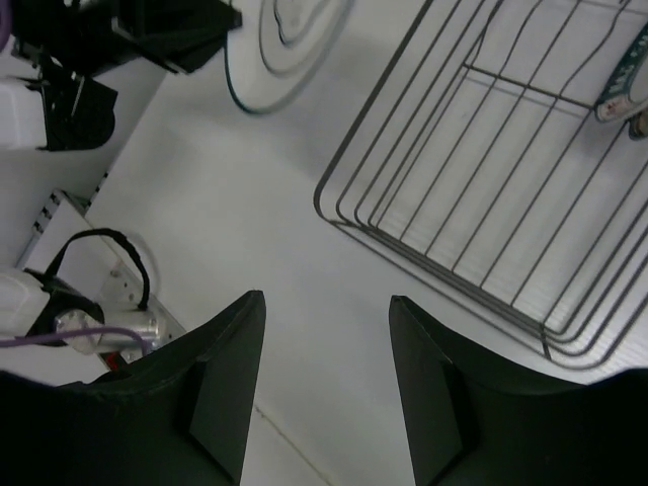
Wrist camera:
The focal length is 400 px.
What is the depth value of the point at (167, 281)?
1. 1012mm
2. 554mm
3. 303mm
2
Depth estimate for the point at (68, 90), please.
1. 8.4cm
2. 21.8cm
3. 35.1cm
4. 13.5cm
3
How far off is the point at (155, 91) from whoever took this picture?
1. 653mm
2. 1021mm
1
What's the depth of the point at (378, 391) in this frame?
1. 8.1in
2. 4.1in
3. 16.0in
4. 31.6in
3
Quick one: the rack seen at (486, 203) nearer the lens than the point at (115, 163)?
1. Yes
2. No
1
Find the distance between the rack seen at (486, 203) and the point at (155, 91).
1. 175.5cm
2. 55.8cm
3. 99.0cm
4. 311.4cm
2
